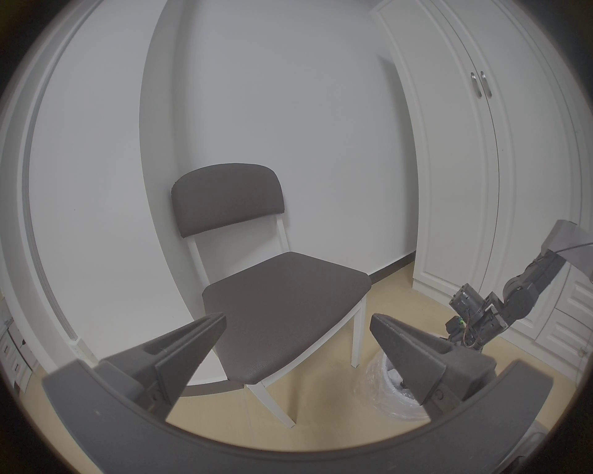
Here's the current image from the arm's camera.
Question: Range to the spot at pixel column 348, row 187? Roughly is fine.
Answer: About 77cm

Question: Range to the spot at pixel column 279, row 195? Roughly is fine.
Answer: About 60cm

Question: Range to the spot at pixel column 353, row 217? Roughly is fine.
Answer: About 82cm

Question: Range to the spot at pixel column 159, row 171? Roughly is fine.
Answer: About 33cm

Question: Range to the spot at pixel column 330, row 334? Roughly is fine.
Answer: About 33cm

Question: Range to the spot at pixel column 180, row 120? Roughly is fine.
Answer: About 44cm

